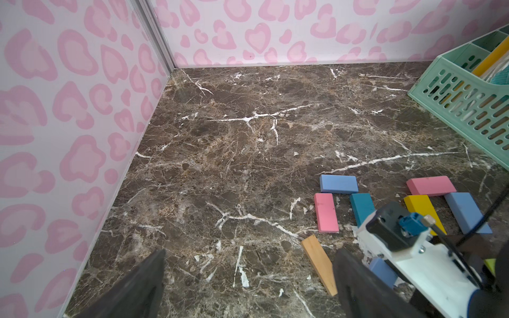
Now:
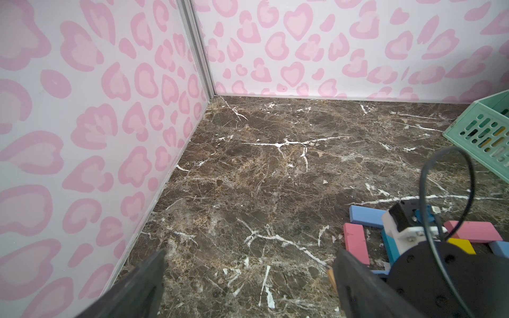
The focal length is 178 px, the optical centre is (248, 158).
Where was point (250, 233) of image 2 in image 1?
[221, 215]
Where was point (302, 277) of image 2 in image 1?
[275, 252]
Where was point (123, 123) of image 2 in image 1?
[54, 109]
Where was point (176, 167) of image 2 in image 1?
[135, 154]
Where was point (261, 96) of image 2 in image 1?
[226, 65]
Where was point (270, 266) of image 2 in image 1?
[242, 246]
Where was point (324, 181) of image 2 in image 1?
[295, 153]
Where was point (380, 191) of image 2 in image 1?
[349, 157]
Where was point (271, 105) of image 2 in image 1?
[238, 75]
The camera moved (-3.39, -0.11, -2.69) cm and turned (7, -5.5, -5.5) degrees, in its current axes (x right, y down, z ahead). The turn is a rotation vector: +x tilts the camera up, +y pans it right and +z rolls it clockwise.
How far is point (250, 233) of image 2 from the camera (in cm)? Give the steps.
Match in image 1: (221, 215)
Lens distortion: small
Without the rotation = (221, 215) rotated by (-7, 5.5, 5.5) degrees = (231, 237)
Parallax in x = 231 - 250 = -19 px
Pixels from centre = 231 - 248 = -17 px
Depth = (focal length · move right - pixels from centre · move ahead) / parallax = (178 · (-3.39) - (-17) · (-2.69)) / (-19) = (-603.42 - 45.73) / (-19) = -649.15 / (-19) = 34.2 cm
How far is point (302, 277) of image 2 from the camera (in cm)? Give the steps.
Match in image 1: (275, 252)
Lens distortion: small, but non-square pixels can throw off triangulation
Depth ≈ 29.3 cm
